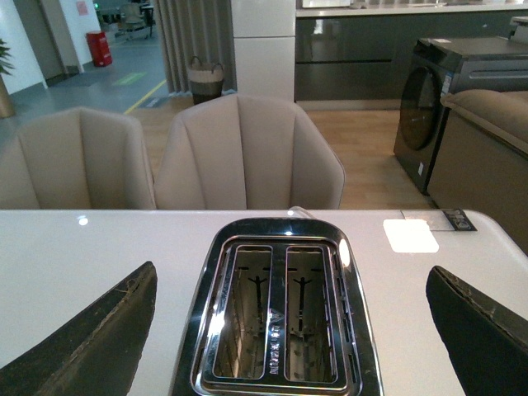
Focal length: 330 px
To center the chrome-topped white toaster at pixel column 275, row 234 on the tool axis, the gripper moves 0.2 inches right and 5.4 inches down.
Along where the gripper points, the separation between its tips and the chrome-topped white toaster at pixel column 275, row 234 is 8.3 inches.
